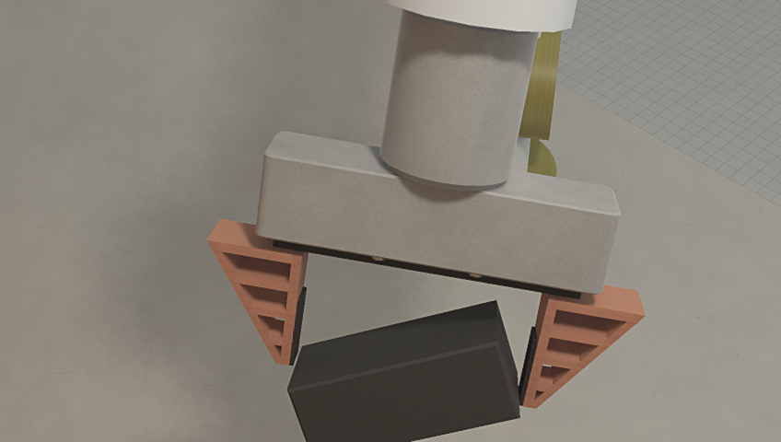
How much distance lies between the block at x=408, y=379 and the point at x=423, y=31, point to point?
12.3 centimetres
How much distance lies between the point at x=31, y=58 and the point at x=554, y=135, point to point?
50.7 centimetres
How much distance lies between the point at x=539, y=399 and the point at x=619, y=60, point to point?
221.1 centimetres
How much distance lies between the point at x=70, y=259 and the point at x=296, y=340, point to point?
51.4 centimetres
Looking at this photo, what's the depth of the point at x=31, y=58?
105.5 centimetres
